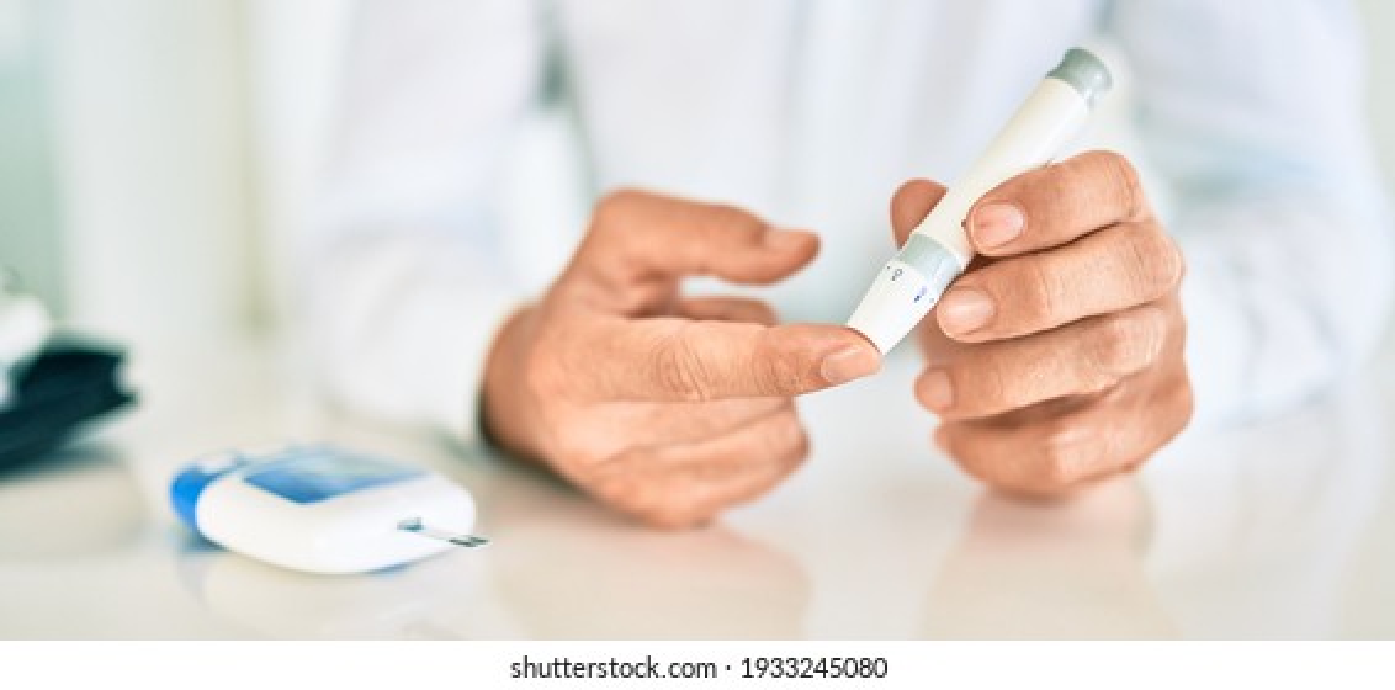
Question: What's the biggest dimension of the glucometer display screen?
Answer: 5.1 centimeters

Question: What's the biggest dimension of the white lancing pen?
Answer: 9.7 centimeters

